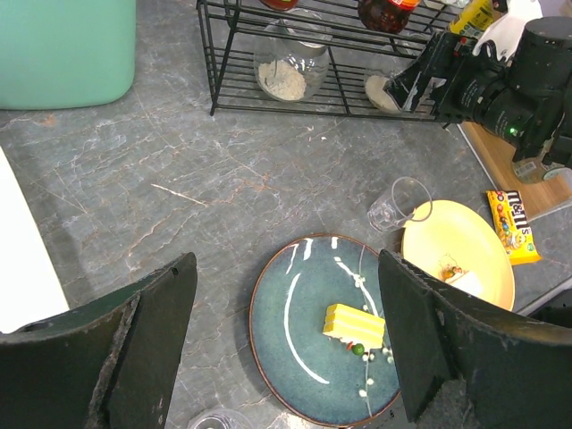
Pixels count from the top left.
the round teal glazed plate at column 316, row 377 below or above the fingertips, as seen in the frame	below
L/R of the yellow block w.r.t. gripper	right
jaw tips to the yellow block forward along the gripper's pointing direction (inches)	3
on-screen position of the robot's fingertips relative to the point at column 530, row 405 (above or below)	above
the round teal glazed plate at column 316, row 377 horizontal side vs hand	right
